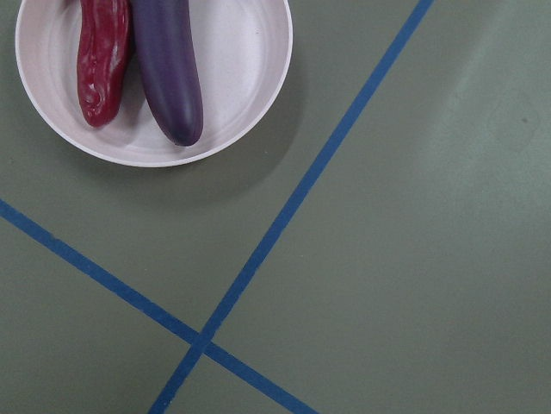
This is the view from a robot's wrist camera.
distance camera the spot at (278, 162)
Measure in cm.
30.6cm
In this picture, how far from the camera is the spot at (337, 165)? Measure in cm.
30.8cm
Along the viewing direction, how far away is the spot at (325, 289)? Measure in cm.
29.7cm
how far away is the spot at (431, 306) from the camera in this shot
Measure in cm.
29.8cm
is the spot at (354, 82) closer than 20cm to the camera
nope
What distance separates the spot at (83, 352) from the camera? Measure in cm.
28.7cm
